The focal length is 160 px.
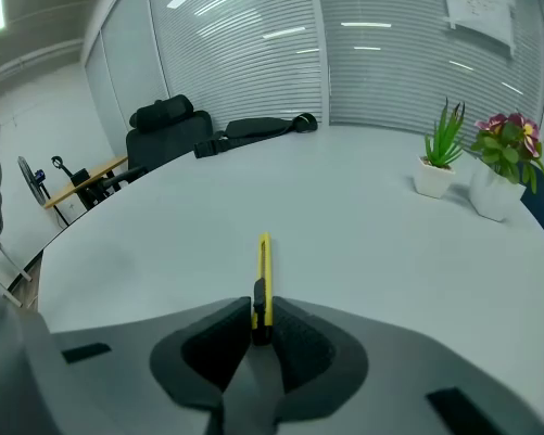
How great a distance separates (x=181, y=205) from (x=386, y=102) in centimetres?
80.8

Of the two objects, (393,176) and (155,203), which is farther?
(155,203)

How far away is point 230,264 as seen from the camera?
144 millimetres

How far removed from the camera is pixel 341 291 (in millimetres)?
113

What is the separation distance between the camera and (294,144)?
439 mm

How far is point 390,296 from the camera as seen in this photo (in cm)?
10.1

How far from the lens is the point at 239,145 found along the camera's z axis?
0.503 meters

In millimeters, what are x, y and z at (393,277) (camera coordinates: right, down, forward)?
(99, 48, 113)

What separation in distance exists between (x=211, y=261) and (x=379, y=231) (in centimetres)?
17.1

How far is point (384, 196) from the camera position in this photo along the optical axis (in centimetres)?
19.6

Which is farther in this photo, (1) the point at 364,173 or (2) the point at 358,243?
(1) the point at 364,173

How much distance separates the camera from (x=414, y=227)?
148mm

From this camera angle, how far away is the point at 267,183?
0.261 m

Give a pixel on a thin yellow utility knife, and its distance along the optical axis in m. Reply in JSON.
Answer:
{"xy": [264, 274], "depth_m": 0.128}

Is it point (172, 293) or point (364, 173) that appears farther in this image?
point (364, 173)

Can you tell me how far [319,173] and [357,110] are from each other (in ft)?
1.887

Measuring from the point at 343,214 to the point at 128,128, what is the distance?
236.3 cm

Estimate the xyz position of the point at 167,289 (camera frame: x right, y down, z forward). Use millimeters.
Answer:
(-95, 66, 126)
